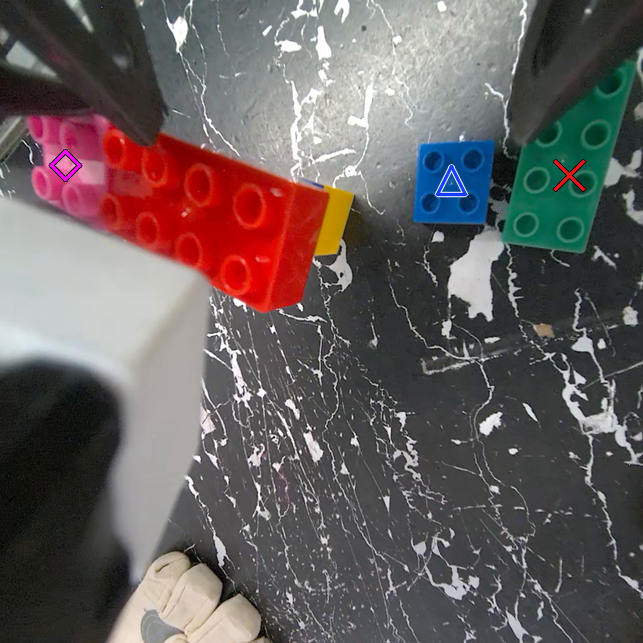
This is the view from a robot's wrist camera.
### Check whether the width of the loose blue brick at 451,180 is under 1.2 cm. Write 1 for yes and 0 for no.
0

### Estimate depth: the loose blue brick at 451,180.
15.6 cm

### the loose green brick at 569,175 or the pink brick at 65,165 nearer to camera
the pink brick

